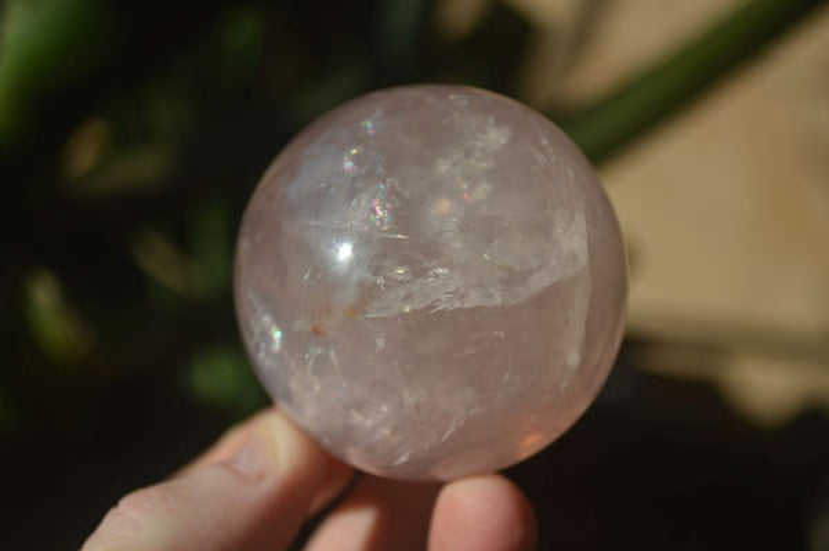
Q: Teleop here, how wide is the rose quartz sphere at [431, 282] so I can set the jaws? Measure in cm. A rough figure will do. Reply in plain English.
A: It's about 6 cm across.
